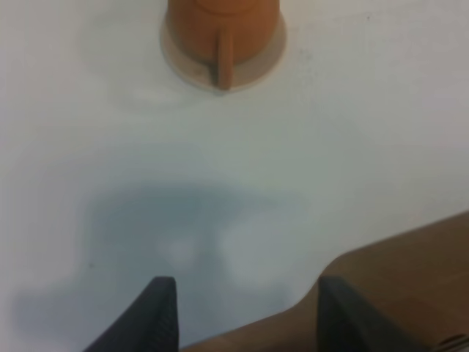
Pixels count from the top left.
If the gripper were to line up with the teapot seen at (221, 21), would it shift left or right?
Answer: left
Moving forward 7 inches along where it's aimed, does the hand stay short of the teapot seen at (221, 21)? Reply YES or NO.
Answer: YES
